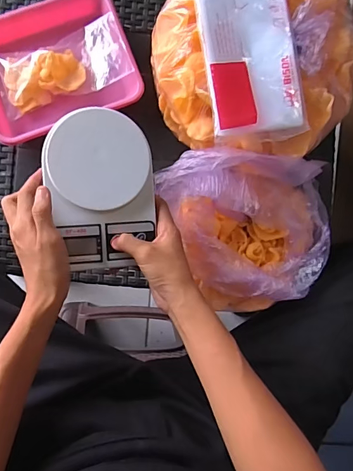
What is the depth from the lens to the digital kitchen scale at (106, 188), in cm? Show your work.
Edges: (97, 106), (97, 269)
Physical span across the view ≈ 18.7 cm
Span in the image = 269 − 106 = 163 px
Focal length ≈ 390 px
Depth = focal length × physical span ÷ span in the image = 390 × 18.7 ÷ 163 = 44.7 cm
